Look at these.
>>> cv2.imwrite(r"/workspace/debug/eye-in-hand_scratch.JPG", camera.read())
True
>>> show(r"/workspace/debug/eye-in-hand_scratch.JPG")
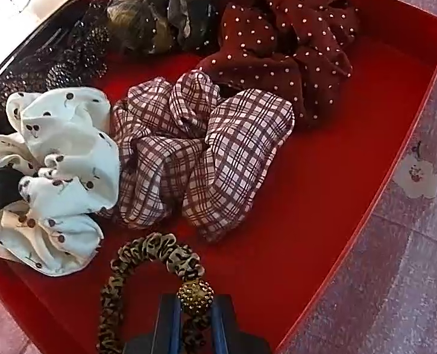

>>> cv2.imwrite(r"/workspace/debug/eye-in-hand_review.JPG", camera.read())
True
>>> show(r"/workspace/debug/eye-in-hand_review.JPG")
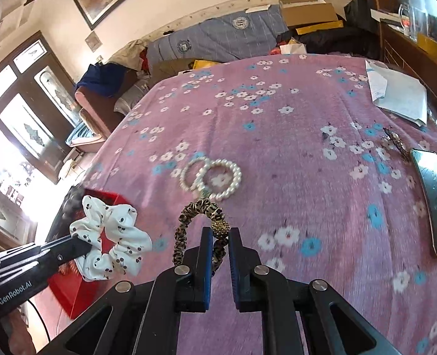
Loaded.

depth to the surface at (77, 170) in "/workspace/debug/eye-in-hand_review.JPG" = 2.156 m.
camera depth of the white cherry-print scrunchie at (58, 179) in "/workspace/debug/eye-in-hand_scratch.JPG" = 0.134 m.
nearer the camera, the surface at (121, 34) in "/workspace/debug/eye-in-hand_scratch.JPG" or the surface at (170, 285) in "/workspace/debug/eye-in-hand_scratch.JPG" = The surface at (170, 285) in "/workspace/debug/eye-in-hand_scratch.JPG".
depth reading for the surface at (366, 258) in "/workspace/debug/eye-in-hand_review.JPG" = 0.140 m.
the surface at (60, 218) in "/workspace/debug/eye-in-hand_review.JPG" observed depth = 0.321 m.
